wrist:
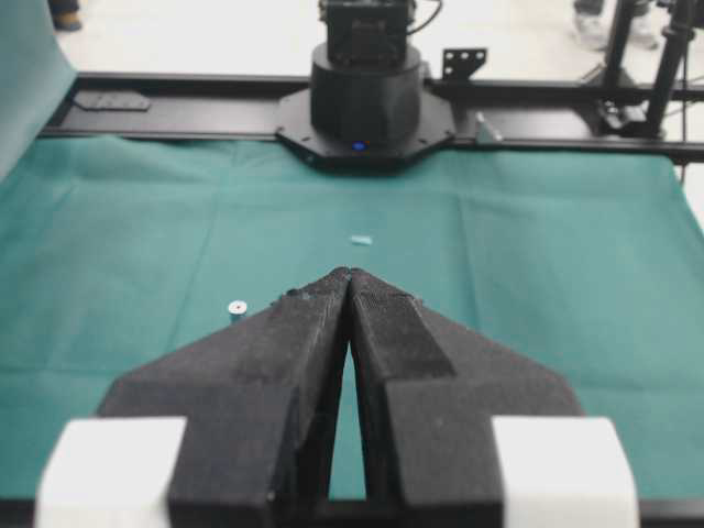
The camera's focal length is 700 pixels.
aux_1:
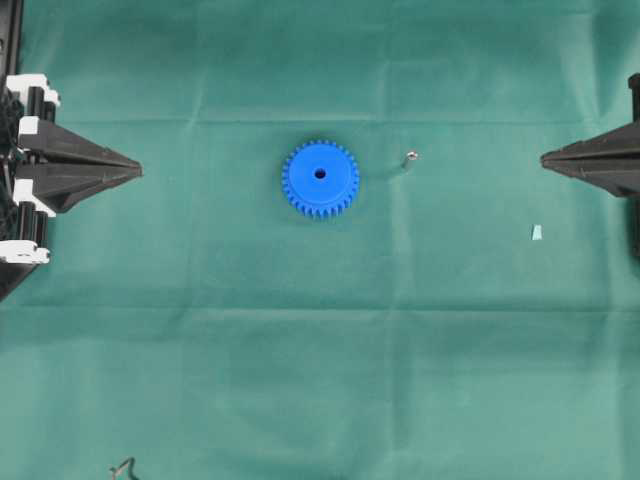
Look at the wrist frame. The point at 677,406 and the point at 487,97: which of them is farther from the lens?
The point at 487,97
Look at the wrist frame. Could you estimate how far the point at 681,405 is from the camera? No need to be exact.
0.43 metres
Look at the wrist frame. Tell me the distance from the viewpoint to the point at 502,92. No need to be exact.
0.81 metres
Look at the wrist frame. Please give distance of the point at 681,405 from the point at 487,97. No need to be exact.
0.47 metres
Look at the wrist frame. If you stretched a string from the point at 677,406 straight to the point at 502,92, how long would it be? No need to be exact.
0.47 metres
